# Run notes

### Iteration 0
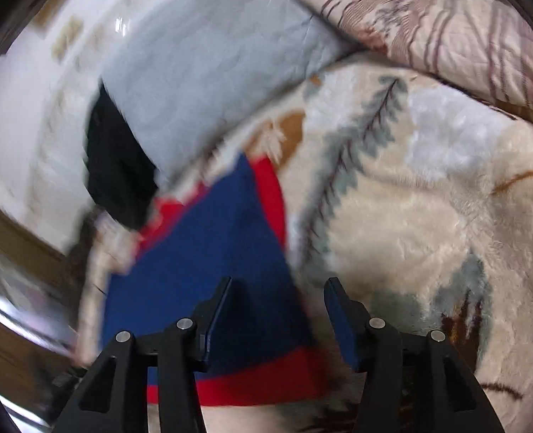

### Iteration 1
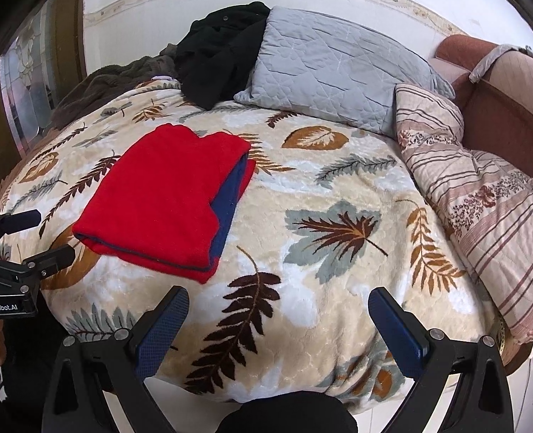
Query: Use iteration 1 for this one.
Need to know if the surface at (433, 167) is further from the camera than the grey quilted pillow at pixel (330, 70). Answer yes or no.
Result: No.
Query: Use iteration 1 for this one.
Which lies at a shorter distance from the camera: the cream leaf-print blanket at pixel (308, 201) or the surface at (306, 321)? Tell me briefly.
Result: That's the surface at (306, 321).
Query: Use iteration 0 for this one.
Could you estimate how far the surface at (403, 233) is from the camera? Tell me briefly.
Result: It's about 10.8 cm away.
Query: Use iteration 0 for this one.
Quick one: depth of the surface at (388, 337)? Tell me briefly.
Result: Looks like 6.1 cm.
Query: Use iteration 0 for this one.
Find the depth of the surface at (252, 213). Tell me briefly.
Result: I'd say 18.4 cm.
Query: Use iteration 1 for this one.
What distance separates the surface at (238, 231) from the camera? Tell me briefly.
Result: 26.0 cm, roughly.
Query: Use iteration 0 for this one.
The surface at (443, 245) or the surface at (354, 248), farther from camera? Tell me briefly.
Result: The surface at (354, 248) is further.
